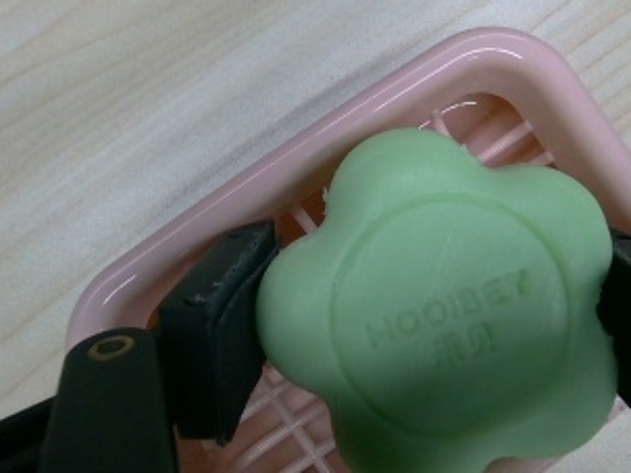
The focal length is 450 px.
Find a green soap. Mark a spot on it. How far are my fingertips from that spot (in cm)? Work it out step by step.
Where the fingertips would meet: pixel (421, 253), depth ≈ 11.4 cm
Green soap: pixel (427, 321), depth ≈ 7.1 cm
Ahead = object depth - fingertip depth = 7.1 - 11.4 = -4.3 cm
Right of the fingertips ≈ -0.3 cm
Down from the fingertips ≈ 0.8 cm
Straight-line distance = √(ahead² + right² + down²) = √((-4.3)² + (-0.3)² + 0.8²) = 4.4 cm
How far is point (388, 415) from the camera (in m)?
0.073
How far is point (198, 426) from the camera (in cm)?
6.9
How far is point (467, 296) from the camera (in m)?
0.071
